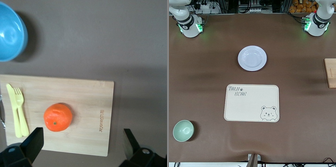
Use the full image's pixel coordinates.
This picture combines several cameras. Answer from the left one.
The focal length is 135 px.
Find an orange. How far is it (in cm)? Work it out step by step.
Position in the image: (58, 117)
Edge pixels: (53, 104), (63, 130)
Span in the image = √((63 − 53)² + (130 − 104)²) = 28 px
Actual span ≈ 7.3 cm
Distance = focal length × actual span / span in the image = 135 × 7.3 / 28 = 35.2 cm
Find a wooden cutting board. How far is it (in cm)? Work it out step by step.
Position in the image: (83, 101)
Edge pixels: (4, 112), (110, 118)
Span in the image = √((110 − 4)² + (118 − 112)²) = 106 px
Actual span ≈ 32.5 cm
Distance = focal length × actual span / span in the image = 135 × 32.5 / 106 = 41.4 cm
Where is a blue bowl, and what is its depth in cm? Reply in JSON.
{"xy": [1, 31], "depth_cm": 35.3}
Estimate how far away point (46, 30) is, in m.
0.361
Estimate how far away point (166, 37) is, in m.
0.341
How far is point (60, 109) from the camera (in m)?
0.347
